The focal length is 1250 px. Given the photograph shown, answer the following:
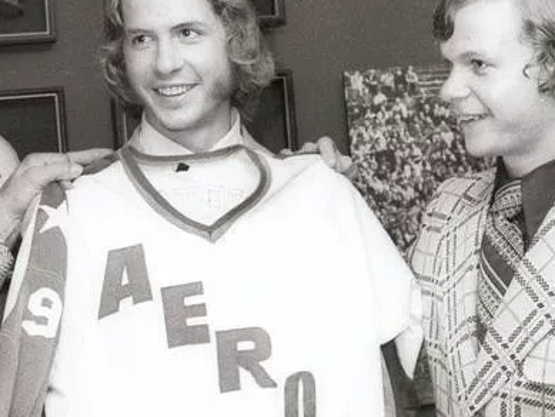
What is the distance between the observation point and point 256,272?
7.66 feet

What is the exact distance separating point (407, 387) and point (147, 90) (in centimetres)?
81

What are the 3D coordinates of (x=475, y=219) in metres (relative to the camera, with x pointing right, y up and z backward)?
(0.39, -0.02, -2.48)

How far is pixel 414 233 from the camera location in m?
3.50

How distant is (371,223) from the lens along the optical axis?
2479 millimetres

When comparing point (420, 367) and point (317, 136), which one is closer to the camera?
point (420, 367)

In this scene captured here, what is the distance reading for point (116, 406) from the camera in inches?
88.3

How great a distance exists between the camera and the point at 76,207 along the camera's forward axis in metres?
2.38

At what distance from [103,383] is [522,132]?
0.90m

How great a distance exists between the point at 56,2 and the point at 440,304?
144 cm

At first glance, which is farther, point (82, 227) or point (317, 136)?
point (317, 136)

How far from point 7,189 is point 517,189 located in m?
1.00

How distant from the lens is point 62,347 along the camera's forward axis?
2262 millimetres

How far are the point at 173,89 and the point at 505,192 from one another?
67cm

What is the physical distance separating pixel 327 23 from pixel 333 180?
1.10 meters

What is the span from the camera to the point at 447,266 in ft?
8.17

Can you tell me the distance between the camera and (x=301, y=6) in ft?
11.4

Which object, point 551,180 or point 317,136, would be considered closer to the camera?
point 551,180

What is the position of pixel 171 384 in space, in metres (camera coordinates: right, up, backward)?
(-0.19, -0.32, -2.25)

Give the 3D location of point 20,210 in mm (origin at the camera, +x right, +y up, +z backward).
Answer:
(-511, -4, -2473)

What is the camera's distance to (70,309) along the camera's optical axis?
2.28 metres
